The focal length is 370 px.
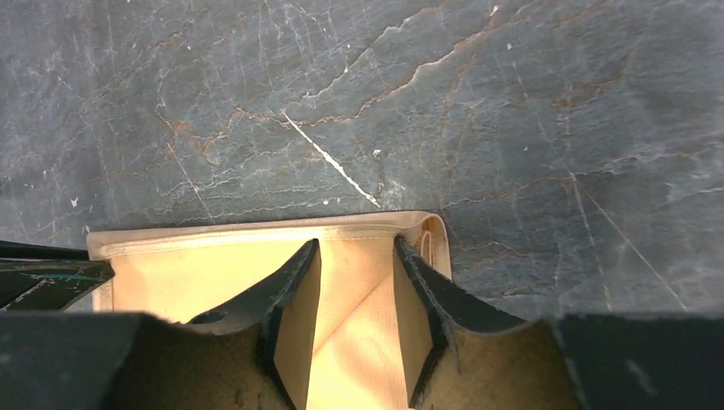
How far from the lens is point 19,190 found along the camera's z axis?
320 mm

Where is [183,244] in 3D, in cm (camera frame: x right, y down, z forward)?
(-10.6, 2.3, 22.1)

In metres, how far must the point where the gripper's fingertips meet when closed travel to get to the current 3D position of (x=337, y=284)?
0.034

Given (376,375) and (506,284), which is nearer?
(506,284)

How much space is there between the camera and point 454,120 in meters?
0.144

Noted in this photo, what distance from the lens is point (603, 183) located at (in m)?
0.124

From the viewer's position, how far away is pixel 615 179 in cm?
12.2

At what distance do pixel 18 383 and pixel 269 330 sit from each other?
0.039m

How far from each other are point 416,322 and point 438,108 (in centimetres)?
8.9

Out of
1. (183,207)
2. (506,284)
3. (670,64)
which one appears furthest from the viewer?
(183,207)

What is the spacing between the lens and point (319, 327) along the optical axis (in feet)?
0.599

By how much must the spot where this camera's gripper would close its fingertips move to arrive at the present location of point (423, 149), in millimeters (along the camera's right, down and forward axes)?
(27, -40, 1)

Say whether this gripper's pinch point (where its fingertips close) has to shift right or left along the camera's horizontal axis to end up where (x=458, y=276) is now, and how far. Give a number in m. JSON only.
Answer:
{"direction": "right", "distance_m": 0.041}

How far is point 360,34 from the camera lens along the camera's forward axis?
15.8 cm

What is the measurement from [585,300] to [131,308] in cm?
26.5

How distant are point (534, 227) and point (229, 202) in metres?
0.153

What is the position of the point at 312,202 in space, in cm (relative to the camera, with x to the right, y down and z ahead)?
(-2.3, -0.2, 17.9)

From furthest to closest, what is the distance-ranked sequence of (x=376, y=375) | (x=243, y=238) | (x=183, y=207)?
(x=183, y=207) → (x=243, y=238) → (x=376, y=375)

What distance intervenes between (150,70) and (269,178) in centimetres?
11.1

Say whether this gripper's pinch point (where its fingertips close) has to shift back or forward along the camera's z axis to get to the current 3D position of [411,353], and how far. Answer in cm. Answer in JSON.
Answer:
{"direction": "back", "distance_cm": 5.1}

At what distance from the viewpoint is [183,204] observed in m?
0.222

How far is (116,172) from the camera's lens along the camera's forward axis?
250 millimetres

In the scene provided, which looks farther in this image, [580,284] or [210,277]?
[210,277]

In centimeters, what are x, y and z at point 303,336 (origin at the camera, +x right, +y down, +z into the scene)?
(-1.6, 3.7, 10.4)

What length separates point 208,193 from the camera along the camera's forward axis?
211 mm

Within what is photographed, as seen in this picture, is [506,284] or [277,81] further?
[277,81]

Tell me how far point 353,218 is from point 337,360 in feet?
0.236
